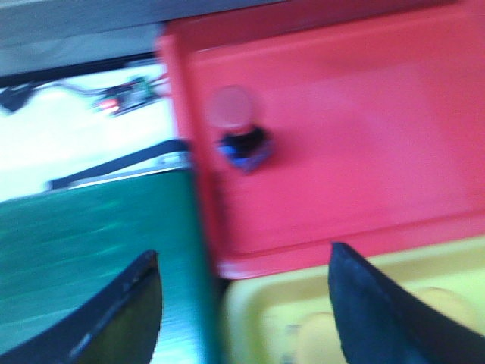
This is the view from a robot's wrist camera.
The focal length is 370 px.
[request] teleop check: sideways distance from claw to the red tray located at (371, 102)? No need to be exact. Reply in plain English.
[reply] 115 millimeters to the right to line up with the red tray.
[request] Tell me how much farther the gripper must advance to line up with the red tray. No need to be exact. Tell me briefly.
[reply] Roughly 247 millimeters ahead of the tips.
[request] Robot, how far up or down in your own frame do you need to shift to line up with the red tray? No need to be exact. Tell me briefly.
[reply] Go 11 millimeters up.
